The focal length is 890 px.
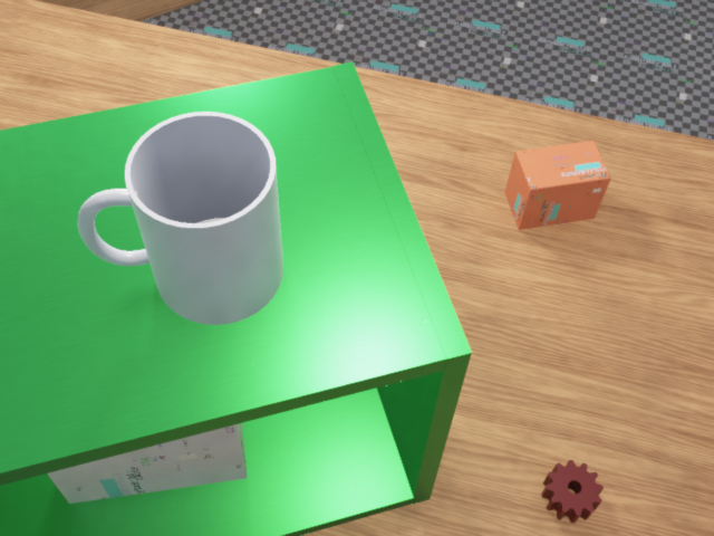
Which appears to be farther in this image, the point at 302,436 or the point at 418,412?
the point at 302,436

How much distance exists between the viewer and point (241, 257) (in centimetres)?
53.1

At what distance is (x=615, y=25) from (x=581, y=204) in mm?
1350

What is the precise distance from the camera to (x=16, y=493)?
0.796 meters

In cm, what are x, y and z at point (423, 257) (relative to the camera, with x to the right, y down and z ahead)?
(4.6, -0.7, 61.9)

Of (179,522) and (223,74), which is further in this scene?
(223,74)

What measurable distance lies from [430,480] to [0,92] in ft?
2.318

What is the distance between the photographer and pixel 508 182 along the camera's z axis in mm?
999

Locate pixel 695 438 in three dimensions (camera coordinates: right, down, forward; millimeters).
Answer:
(326, 164, 860)

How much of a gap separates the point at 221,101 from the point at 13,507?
40.5 cm

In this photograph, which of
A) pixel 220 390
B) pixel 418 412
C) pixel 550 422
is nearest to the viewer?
pixel 220 390

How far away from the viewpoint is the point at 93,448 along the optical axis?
53.7cm

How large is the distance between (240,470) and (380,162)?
31.1 cm

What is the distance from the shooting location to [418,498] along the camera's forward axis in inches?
31.80

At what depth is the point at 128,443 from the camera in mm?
545

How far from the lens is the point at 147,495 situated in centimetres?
79.8

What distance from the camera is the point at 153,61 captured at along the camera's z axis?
1.118 metres

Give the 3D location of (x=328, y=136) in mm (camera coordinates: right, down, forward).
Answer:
(-22, -100, 678)

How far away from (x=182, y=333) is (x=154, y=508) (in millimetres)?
278

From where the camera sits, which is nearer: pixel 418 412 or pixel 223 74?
pixel 418 412

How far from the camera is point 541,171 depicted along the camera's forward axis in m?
0.943

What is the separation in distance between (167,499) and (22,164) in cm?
32.5

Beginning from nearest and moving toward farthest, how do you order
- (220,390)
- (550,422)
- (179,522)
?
(220,390) → (179,522) → (550,422)
